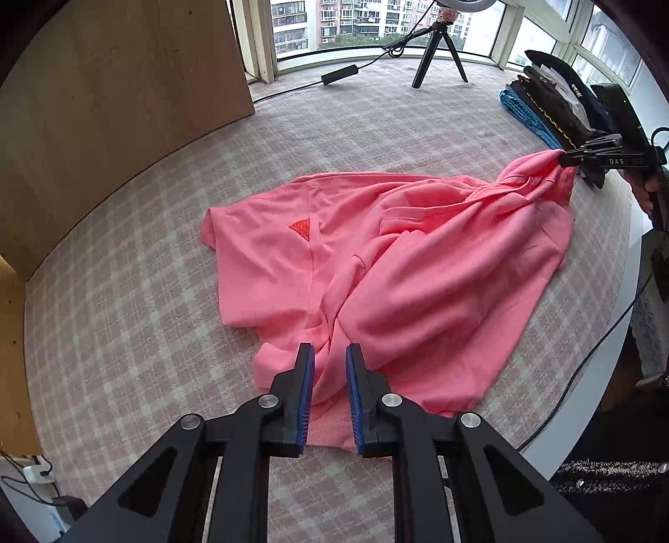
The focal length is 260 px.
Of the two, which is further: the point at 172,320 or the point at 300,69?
the point at 300,69

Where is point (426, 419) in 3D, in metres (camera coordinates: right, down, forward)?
(0.029, 0.041, 0.066)

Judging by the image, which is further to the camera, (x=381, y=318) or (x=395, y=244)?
(x=395, y=244)

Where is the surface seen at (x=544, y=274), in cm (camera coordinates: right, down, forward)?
(23.5, -0.9, 21.1)

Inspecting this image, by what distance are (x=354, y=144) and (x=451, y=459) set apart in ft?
1.057

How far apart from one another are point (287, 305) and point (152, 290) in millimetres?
144

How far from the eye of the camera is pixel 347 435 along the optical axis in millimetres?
159

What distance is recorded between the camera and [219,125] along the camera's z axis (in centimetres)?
31.2

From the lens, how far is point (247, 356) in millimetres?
189

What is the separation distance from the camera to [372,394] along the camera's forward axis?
8.2cm

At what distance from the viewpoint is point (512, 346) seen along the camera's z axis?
0.608ft

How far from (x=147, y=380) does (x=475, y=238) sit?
314 millimetres

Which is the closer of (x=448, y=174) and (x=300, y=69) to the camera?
(x=448, y=174)

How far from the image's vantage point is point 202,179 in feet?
0.865

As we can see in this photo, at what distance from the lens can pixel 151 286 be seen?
0.210m

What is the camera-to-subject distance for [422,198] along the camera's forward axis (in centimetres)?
21.6

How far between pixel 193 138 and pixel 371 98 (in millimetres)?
293
